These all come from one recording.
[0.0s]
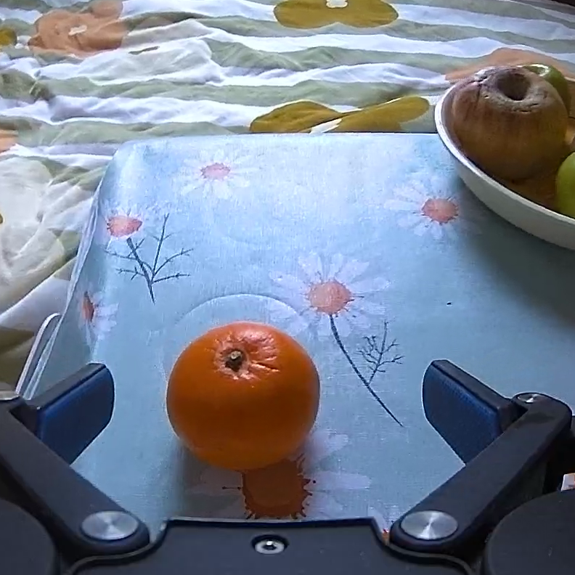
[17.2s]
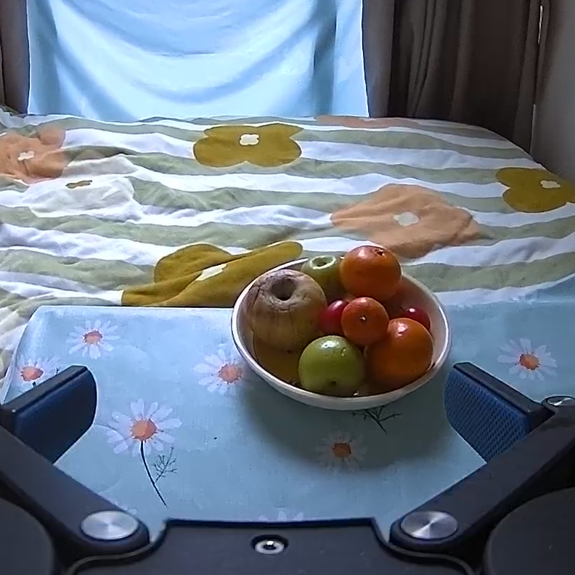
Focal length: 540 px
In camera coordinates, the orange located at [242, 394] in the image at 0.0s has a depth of 7.1 inches.
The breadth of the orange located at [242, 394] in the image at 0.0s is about 2.2 inches.
